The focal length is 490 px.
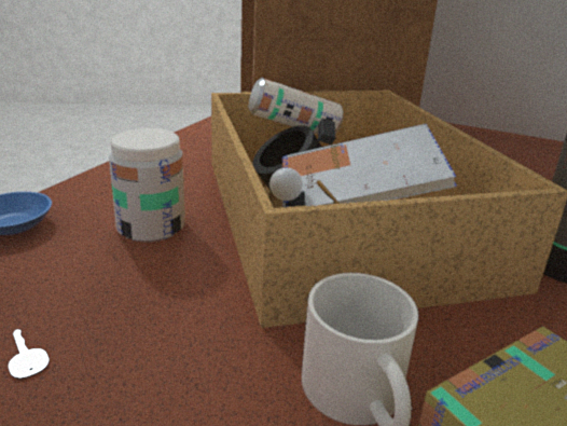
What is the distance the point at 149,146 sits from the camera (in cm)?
53.3

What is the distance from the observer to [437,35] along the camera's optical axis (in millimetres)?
1015

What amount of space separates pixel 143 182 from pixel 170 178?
0.031m

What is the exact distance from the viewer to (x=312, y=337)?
0.367 m

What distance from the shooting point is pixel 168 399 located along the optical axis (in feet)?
1.258

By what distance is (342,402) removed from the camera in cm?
36.6

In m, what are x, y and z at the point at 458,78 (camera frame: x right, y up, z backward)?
(0.374, 0.289, -1.033)

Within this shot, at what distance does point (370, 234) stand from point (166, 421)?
22.4 cm

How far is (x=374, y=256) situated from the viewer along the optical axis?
453mm

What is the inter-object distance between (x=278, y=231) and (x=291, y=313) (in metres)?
0.091

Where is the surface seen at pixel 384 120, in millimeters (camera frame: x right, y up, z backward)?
(171, 158, -823)

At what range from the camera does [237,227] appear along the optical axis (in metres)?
0.563

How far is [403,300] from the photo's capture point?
1.272ft

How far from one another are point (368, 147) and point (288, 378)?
30.1 cm

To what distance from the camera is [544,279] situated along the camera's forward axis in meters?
0.555

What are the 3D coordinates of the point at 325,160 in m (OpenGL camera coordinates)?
(0.051, 0.065, -0.596)
